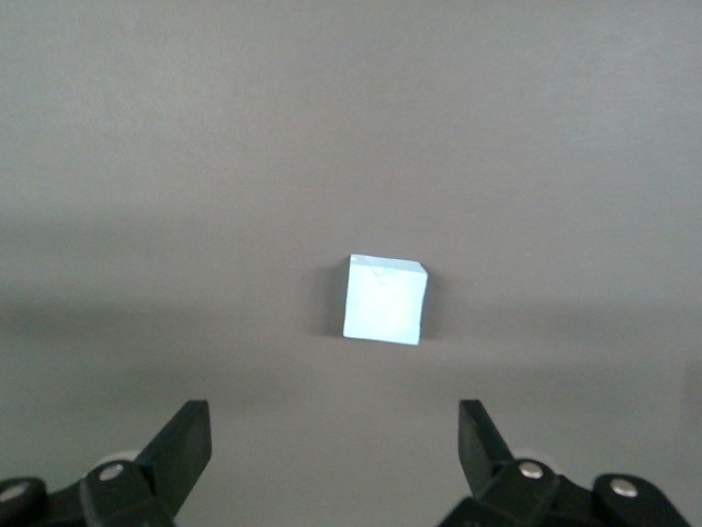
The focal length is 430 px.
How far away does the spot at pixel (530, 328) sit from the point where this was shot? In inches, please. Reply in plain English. In this image, the depth of the spot at pixel (530, 328) is roughly 15.6 inches.
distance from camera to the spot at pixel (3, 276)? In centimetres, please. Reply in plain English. In this image, the depth of the spot at pixel (3, 276) is roughly 38.9 centimetres.
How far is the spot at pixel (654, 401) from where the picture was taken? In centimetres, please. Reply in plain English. Relative to the camera, the spot at pixel (654, 401) sits at a depth of 40.9 centimetres.
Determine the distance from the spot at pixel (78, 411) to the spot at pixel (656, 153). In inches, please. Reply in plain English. The spot at pixel (656, 153) lies at a distance from the spot at pixel (78, 411) of about 23.2 inches.
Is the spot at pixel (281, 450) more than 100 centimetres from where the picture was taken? nope
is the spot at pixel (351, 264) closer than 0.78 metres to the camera yep
